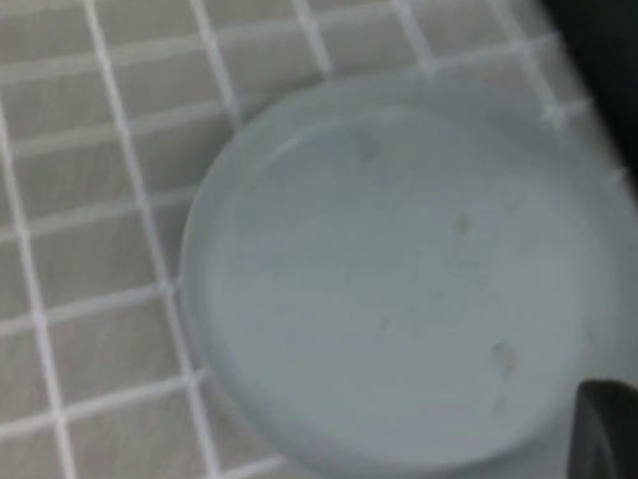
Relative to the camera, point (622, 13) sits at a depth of 15 in.
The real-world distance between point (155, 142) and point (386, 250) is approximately 5 in.
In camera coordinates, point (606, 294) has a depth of 14 in.
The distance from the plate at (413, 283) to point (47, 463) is 7 in.
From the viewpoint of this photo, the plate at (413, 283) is 13 in away.
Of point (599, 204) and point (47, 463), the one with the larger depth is point (599, 204).
